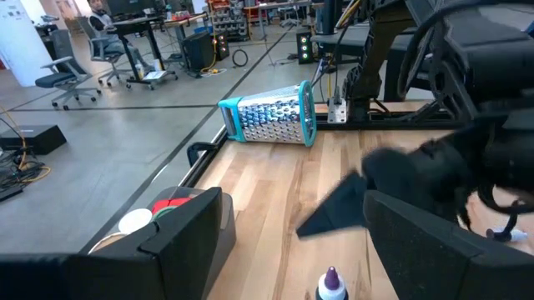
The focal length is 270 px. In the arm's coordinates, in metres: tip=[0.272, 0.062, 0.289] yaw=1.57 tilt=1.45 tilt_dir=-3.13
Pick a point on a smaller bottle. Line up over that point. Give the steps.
Smaller bottle: pixel (332, 286)
Going straight down, the gripper lands: below the image
Error right in the image ≈ 0.031 m
Error up in the image ≈ 0.090 m
Image right, in the arm's axes = (cos(yaw), sin(yaw)) = (cos(1.57), sin(1.57)) = (0.001, 1.000)
Image up, in the arm's axes = (-sin(yaw), cos(yaw)) = (-1.000, 0.001)
Move = error right * image right + error up * image up = 0.031 * (0.001, 1.000) + 0.090 * (-1.000, 0.001) = (-0.090, 0.031) m
Target = tip + move = (0.272, 0.062) + (-0.090, 0.031) = (0.182, 0.093) m
Length of the move = sqrt((-0.090)^2 + 0.031^2) = 0.095 m
Lined up to begin with (within 0.02 m)? 0.095 >= 0.02, so no
